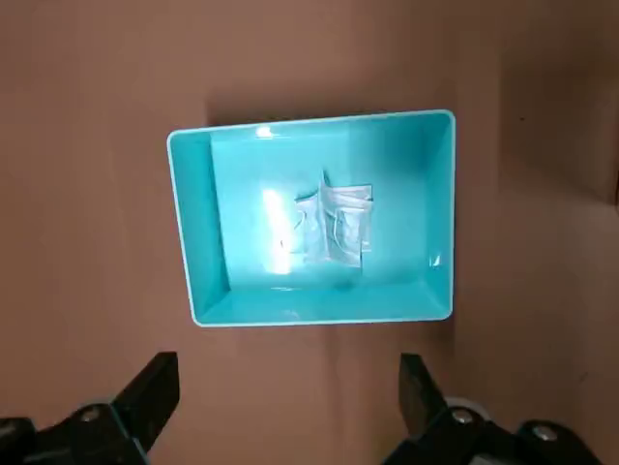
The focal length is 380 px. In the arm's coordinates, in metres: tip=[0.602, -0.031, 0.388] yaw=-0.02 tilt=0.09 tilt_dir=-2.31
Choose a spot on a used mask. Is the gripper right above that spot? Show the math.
Used mask: at (336, 227)
Going straight down, the gripper lands at: (325, 221)
Offset right in the picture ≈ 0.014 m
Offset up in the picture ≈ -0.009 m
Picture right, in the arm's axes = (cos(yaw), sin(yaw)) = (cos(-0.02), sin(-0.02)) = (1.000, -0.020)
Picture up, in the arm's axes = (-sin(yaw), cos(yaw)) = (0.020, 1.000)
Move = offset right × picture right + offset up × picture up = 0.014 × (1.000, -0.020) + (-0.009) × (0.020, 1.000) = (0.014, -0.009) m
New position = tip + move = (0.602, -0.031) + (0.014, -0.009) = (0.616, -0.040) m
Length of the move = √(0.014² + (-0.009)²) = 0.017 m
Lined up (within 0.02 m)? 0.017 < 0.02, so yes
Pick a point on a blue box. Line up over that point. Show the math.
Blue box: at (197, 227)
Going straight down, the gripper lands at: (325, 221)
Offset right in the picture ≈ -0.164 m
Offset up in the picture ≈ 0.000 m
Picture right, in the arm's axes = (cos(yaw), sin(yaw)) = (cos(-0.02), sin(-0.02)) = (1.000, -0.020)
Picture up, in the arm's axes = (-sin(yaw), cos(yaw)) = (0.020, 1.000)
Move = offset right × picture right + offset up × picture up = -0.164 × (1.000, -0.020) + 0.000 × (0.020, 1.000) = (-0.164, 0.003) m
New position = tip + move = (0.602, -0.031) + (-0.164, 0.003) = (0.438, -0.028) m
Length of the move = √((-0.164)² + 0.003²) = 0.164 m
Already lined up (within 0.02 m)? 0.164 ≥ 0.02, so no
